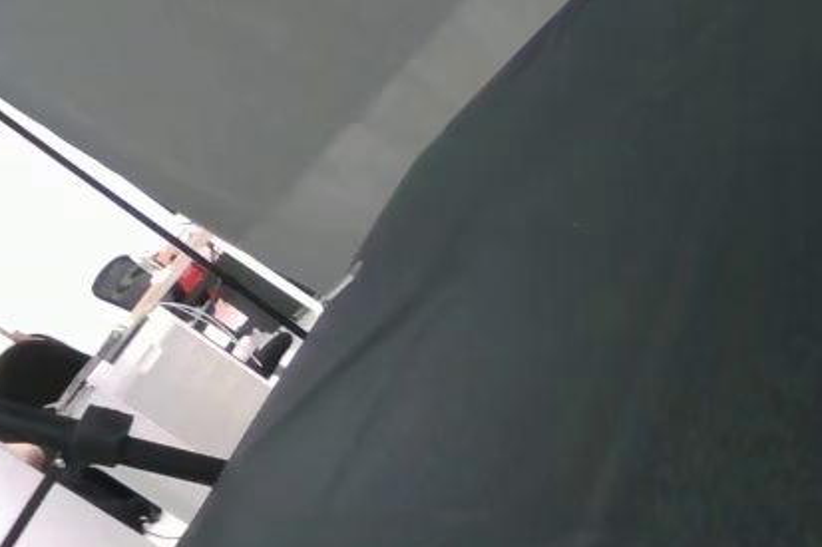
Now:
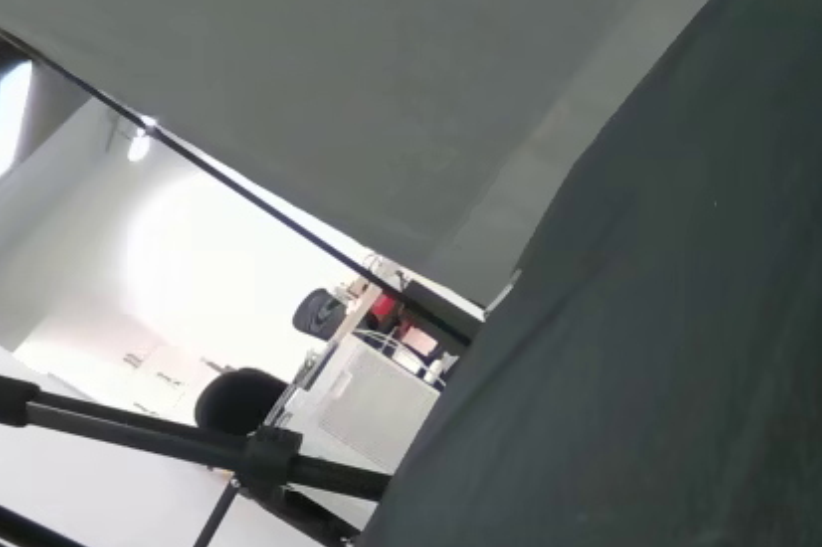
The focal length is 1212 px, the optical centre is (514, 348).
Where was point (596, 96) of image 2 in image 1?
[426, 85]
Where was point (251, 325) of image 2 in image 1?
[46, 290]
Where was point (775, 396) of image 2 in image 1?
[639, 415]
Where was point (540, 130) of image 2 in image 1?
[369, 114]
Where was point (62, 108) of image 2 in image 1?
out of view
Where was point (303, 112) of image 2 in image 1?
[122, 76]
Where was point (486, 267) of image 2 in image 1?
[307, 247]
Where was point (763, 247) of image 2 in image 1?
[621, 274]
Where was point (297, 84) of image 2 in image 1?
[117, 47]
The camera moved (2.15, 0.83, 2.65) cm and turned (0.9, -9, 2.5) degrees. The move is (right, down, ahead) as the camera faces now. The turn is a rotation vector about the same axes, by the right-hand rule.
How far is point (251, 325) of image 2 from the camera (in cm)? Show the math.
Match in image 1: (46, 290)
Lens distortion: small
Without the rotation = (46, 290) rotated by (-0.9, 9, -2.5) degrees = (252, 327)
Parallax in y = 327 - 325 = 2 px, too small to triangulate
Depth by eye ≈ 733.2 cm
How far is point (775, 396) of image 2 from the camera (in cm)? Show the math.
Match in image 1: (639, 415)
Lens distortion: small
Without the rotation = (639, 415) rotated by (-0.9, 9, -2.5) degrees = (840, 426)
Parallax in x = 840 - 775 = 65 px
Pixels from centre = 840 - 514 = 326 px
Depth = (focal length · move right - pixels from centre · move ahead) / parallax = (1212 · 2.15 - 326 · 2.65) / 65 = (2605.8 - 863.9) / 65 = 1741.9 / 65 = 26.8 cm
